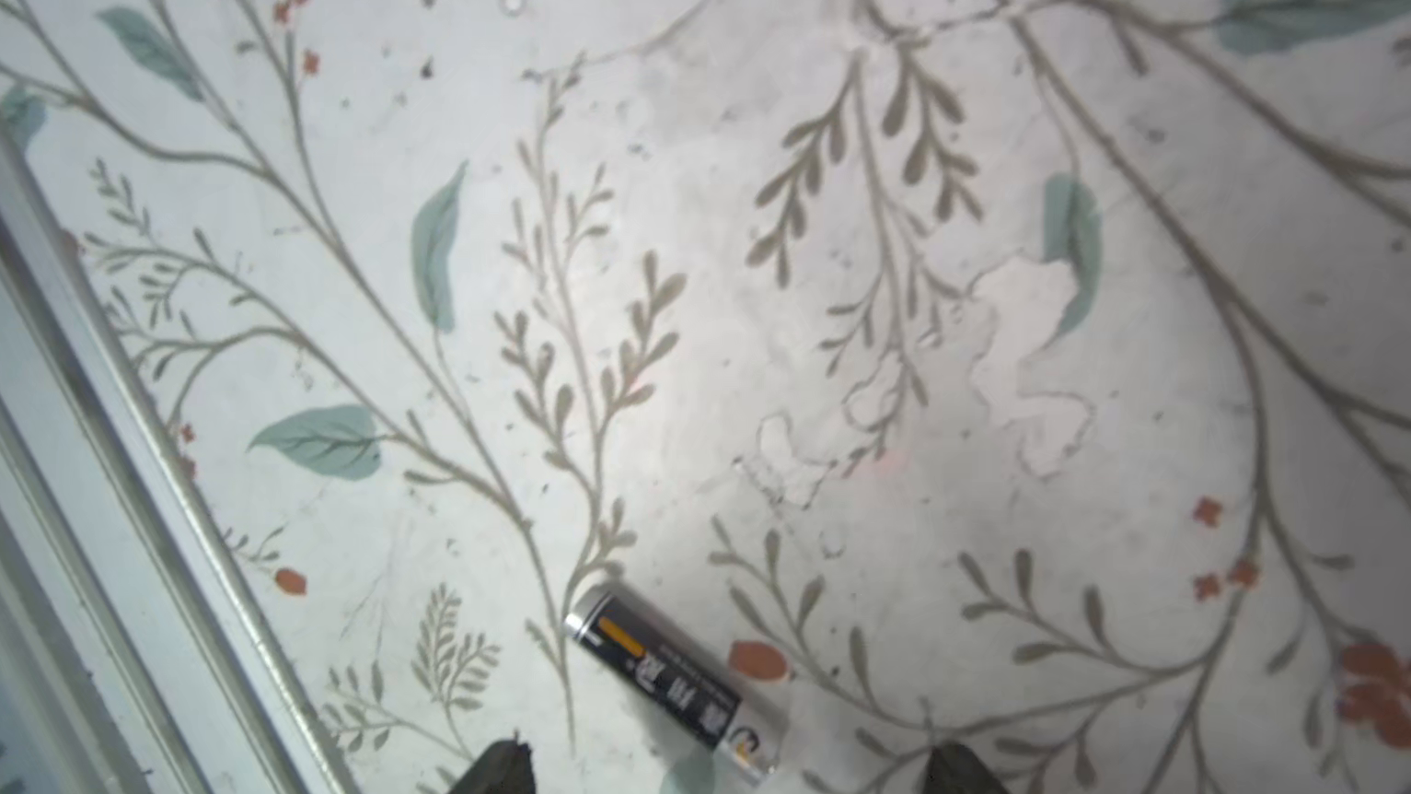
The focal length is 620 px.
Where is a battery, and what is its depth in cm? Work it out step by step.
Pixel: (617, 624)
Endpoints: (581, 597), (778, 758)
Span in pixels = √((778 − 581)² + (758 − 597)²) = 254 px
Actual span ≈ 4.5 cm
Depth = focal length × actual span / span in pixels = 620 × 4.5 / 254 = 11.0 cm
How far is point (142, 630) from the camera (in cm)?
14.9
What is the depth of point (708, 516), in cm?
10.8
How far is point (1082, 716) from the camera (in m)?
0.097
